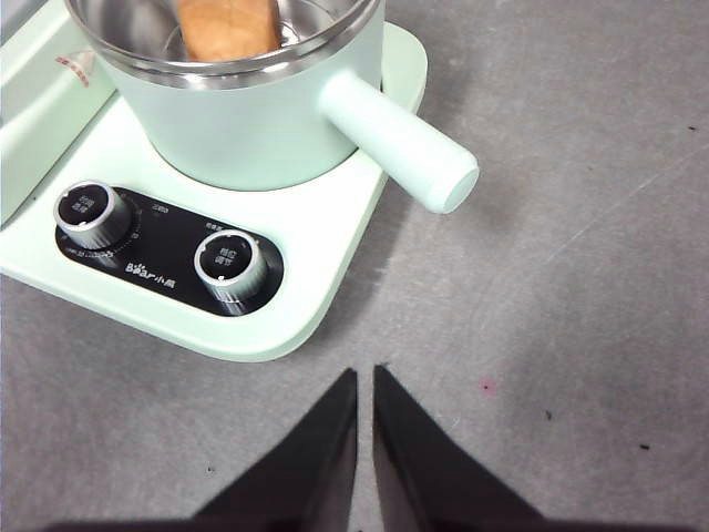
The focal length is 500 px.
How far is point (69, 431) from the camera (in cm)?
29.1
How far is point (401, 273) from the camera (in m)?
0.335
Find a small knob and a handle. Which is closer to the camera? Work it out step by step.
Small knob: at (92, 213), depth ≈ 26.9 cm
Handle: at (434, 169), depth ≈ 22.1 cm
Comparison: 22.1 < 26.9
Closer: handle
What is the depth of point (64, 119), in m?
0.301
